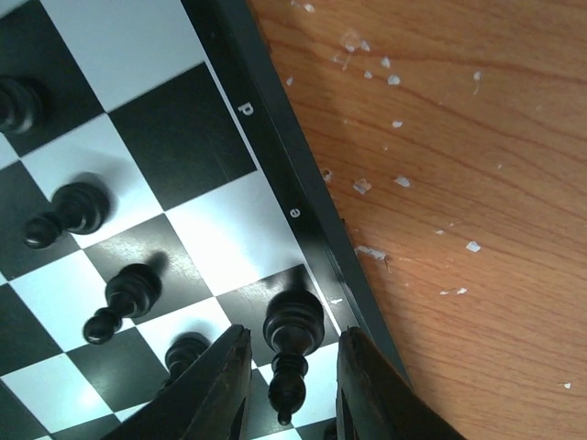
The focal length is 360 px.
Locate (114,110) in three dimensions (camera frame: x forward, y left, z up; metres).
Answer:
(0.098, 0.049, 0.030)

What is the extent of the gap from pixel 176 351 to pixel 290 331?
0.042 metres

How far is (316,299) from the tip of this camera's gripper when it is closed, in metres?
0.021

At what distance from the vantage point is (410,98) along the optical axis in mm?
108

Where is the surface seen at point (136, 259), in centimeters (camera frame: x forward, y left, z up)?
(11.4, 5.0, -1.3)

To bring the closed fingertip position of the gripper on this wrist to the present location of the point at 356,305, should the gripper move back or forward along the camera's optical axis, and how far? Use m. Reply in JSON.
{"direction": "forward", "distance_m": 0.019}

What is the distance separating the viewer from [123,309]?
0.105 metres

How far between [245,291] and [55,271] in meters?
0.063

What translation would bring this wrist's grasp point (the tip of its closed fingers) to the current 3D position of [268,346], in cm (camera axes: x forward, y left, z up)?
(2.6, 1.0, -1.1)

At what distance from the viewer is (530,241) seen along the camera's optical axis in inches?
4.77

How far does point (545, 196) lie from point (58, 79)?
0.150 meters

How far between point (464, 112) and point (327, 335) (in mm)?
83

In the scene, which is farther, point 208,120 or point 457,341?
point 457,341

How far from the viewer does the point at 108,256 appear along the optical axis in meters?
0.114

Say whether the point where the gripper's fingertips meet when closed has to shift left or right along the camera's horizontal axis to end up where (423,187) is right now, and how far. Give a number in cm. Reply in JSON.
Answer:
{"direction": "right", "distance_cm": 4.1}

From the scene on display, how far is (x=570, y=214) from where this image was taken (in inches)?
4.60

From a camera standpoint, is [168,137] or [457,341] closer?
[168,137]

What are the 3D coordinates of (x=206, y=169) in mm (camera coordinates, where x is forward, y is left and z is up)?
(102, 25, 14)

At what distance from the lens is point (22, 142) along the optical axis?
0.102 meters

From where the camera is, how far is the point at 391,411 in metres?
0.054

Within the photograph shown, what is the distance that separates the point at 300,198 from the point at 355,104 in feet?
0.112

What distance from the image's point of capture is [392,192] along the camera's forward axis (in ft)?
0.388

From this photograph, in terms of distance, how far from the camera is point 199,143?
100 mm

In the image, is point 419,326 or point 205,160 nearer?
point 205,160
